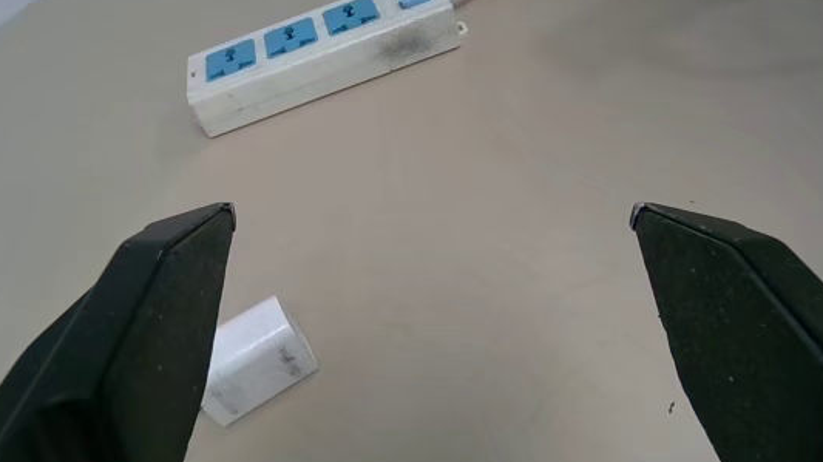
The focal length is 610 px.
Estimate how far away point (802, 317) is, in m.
0.07
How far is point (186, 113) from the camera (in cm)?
42.7
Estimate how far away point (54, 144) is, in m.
0.44
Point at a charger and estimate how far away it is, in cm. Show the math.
Position in the image: (257, 363)
Opposite edges: (223, 324), (270, 399)
Apparent size = √((270 - 223)² + (399 - 324)²) = 89 px
Real size ≈ 3.9 cm
Depth = focal length × real size / apparent size = 610 × 3.9 / 89 = 26.7 cm
